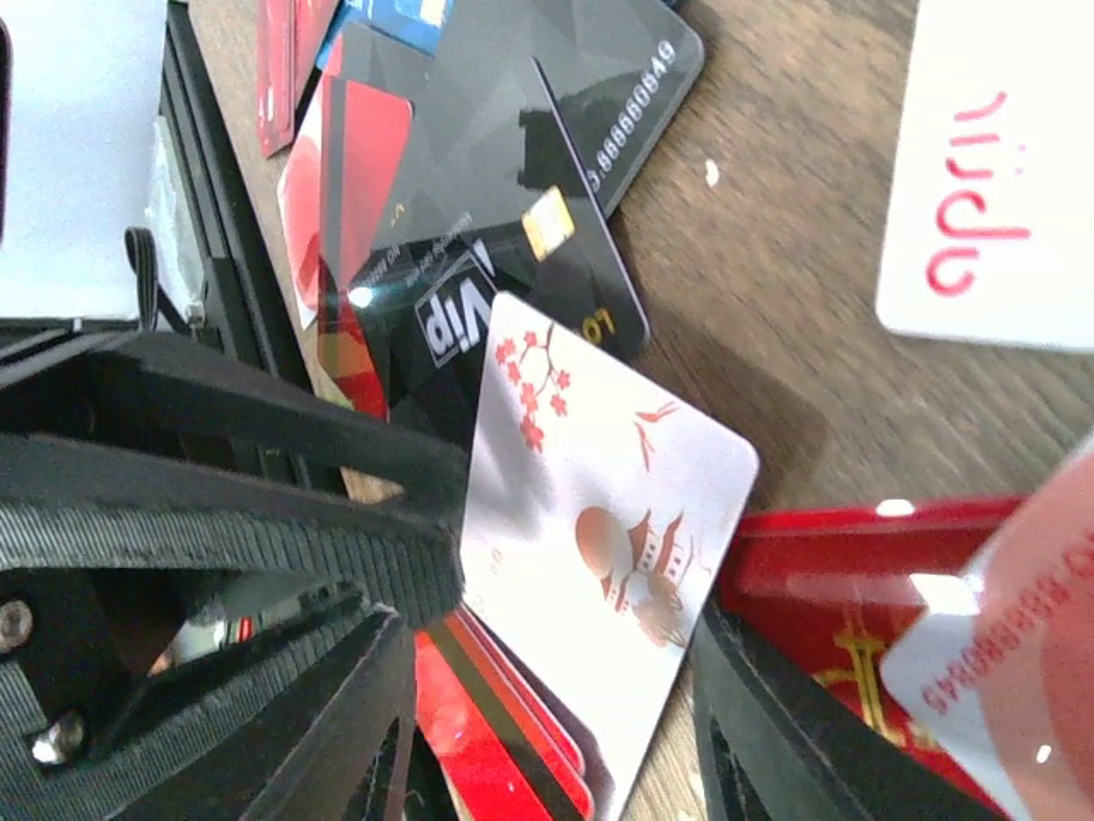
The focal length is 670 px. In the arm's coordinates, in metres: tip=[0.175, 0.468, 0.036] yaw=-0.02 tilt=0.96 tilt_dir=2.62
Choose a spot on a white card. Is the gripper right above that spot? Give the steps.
White card: at (609, 491)
Where the gripper would land: (633, 627)
Error right in the image ~ -0.003 m
Error up in the image ~ 0.021 m
Image right, in the arm's axes = (cos(yaw), sin(yaw)) = (cos(-0.02), sin(-0.02)) = (1.000, -0.020)
Image up, in the arm's axes = (-sin(yaw), cos(yaw)) = (0.020, 1.000)
Move = error right * image right + error up * image up = -0.003 * (1.000, -0.020) + 0.021 * (0.020, 1.000) = (-0.003, 0.021) m
Goal = tip + move = (0.175, 0.468) + (-0.003, 0.021) = (0.172, 0.489) m
Distance to move = sqrt((-0.003)**2 + 0.021**2) = 0.021 m
Lined up (within 0.02 m)? 0.021 >= 0.02, so no
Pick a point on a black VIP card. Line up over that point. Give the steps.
Black VIP card: at (491, 231)
Where the gripper would land: (633, 627)
Error right in the image ~ -0.034 m
Error up in the image ~ 0.067 m
Image right, in the arm's axes = (cos(yaw), sin(yaw)) = (cos(-0.02), sin(-0.02)) = (1.000, -0.020)
Image up, in the arm's axes = (-sin(yaw), cos(yaw)) = (0.020, 1.000)
Move = error right * image right + error up * image up = -0.034 * (1.000, -0.020) + 0.067 * (0.020, 1.000) = (-0.033, 0.068) m
Goal = tip + move = (0.175, 0.468) + (-0.033, 0.068) = (0.142, 0.536) m
Distance to move = sqrt((-0.033)**2 + 0.068**2) = 0.076 m
Lined up already (within 0.02 m)? 0.076 >= 0.02, so no
